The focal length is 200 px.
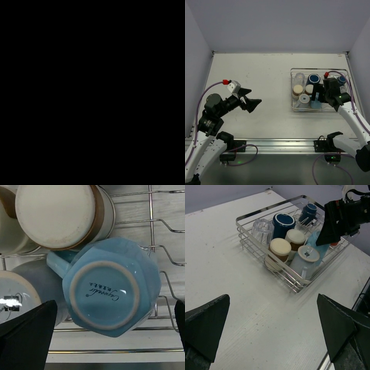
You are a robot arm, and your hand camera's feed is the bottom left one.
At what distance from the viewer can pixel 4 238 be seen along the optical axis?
0.19 meters

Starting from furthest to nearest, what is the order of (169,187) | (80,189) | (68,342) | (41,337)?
(68,342), (169,187), (80,189), (41,337)

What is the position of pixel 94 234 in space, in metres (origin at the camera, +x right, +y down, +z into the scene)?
(0.002, -0.037, 0.177)

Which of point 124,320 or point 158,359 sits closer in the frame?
point 124,320

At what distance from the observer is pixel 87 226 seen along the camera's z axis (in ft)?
0.51

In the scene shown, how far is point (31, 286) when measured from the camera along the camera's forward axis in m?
0.16

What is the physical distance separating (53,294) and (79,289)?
2.01 inches

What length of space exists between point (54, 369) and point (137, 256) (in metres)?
0.26

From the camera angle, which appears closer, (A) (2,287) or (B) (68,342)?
(A) (2,287)

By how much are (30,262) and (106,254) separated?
11.5 centimetres

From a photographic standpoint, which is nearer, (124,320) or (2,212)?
(124,320)

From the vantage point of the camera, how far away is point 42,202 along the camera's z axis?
0.16 meters

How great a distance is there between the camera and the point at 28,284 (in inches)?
6.40

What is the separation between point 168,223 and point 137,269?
150mm

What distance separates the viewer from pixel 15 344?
3.62 inches

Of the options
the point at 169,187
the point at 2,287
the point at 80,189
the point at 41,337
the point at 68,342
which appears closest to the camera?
the point at 41,337

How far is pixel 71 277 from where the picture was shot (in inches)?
5.39

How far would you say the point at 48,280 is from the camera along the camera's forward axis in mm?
184

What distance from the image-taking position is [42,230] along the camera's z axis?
164 mm

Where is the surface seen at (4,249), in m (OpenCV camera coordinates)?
(-0.082, -0.027, 0.201)

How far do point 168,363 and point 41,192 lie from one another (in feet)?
0.87

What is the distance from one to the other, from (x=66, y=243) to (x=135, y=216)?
125mm

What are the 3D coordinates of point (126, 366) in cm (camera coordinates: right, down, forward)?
(4.9, 13.0, 29.4)
